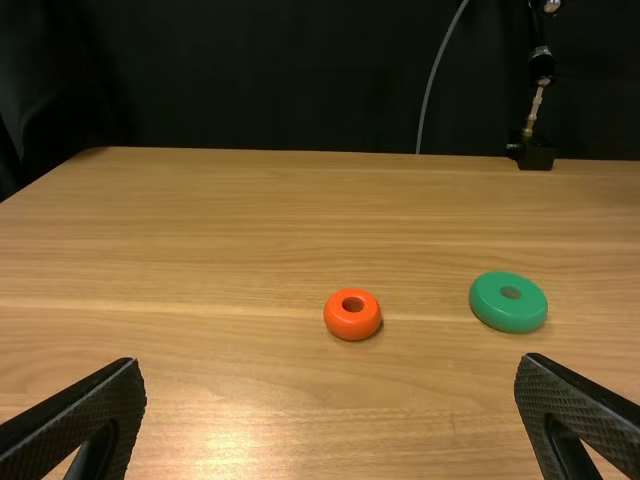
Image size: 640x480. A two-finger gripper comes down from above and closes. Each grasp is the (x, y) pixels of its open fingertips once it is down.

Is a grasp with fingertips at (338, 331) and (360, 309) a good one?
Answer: No

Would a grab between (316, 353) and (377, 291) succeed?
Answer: Yes

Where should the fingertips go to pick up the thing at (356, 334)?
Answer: [[310, 318], [393, 325]]

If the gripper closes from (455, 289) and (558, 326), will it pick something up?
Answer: Yes

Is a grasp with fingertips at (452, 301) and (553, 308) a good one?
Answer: Yes

